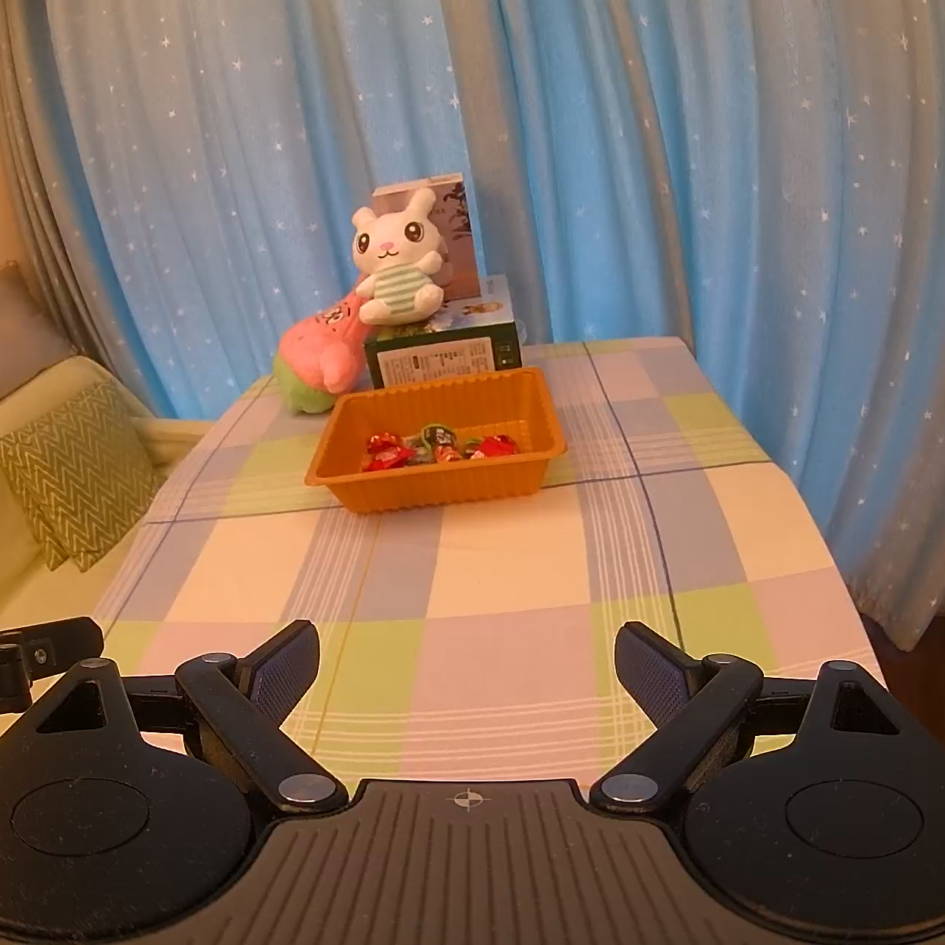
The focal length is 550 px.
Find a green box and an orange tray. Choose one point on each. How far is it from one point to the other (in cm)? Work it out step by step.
Green box: at (475, 335), depth ~ 69.9 cm
Orange tray: at (511, 401), depth ~ 71.8 cm
Offset in the image plane ~ 9.8 cm
Depth offset = 71.8 - 69.9 = 1.9 cm
Straight-line distance = sqrt(offset in the image plane**2 + depth offset**2) = sqrt(9.8**2 + 1.9**2) = 10.0 cm
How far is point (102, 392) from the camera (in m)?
1.273
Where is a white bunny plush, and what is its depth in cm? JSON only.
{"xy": [397, 249], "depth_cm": 67.5}
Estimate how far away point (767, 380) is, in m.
0.936
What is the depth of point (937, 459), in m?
0.847
